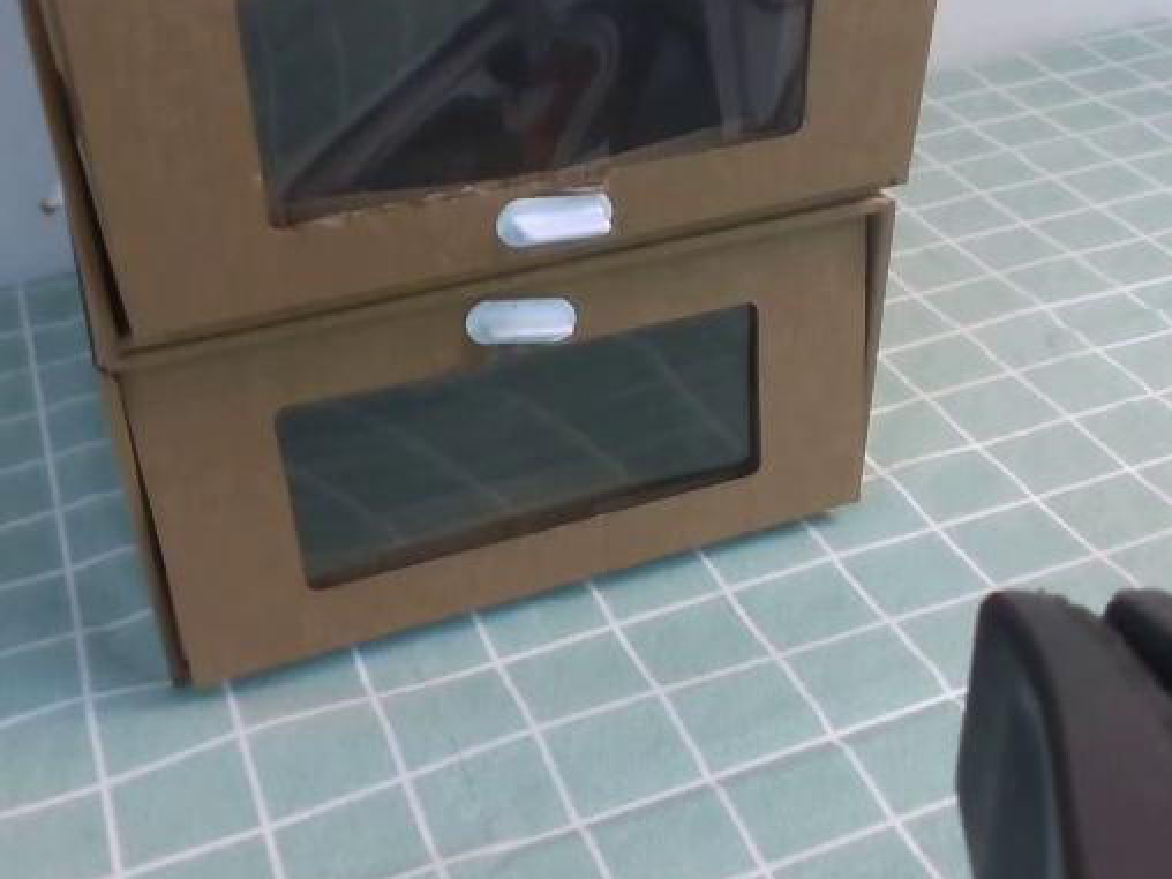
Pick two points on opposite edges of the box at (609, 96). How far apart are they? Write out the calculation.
Real span ≈ 27.1 cm
Edge pixels: (47, 96), (919, 96)
Span in pixels = 919 − 47 = 872 px
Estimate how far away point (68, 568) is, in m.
0.565
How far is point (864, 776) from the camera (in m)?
0.467
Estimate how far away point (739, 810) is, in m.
0.457
